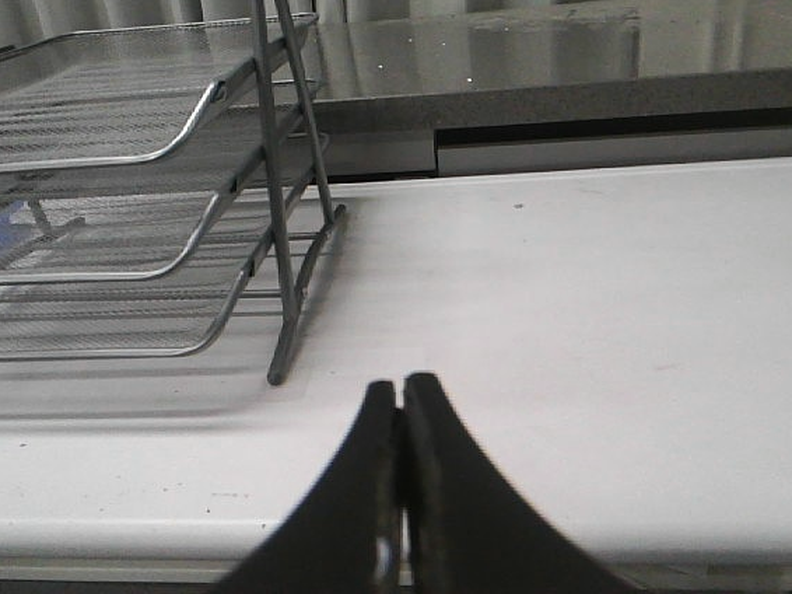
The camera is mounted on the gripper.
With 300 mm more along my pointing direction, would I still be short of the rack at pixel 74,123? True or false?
True

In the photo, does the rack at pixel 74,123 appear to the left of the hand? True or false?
True

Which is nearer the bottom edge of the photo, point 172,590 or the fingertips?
Point 172,590

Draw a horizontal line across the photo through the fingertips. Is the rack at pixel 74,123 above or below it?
Above

